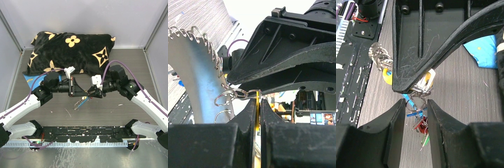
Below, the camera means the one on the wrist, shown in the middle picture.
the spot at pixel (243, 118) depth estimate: 8.8 cm.
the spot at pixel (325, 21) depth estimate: 13.4 cm.
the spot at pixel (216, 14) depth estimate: 54.5 cm.
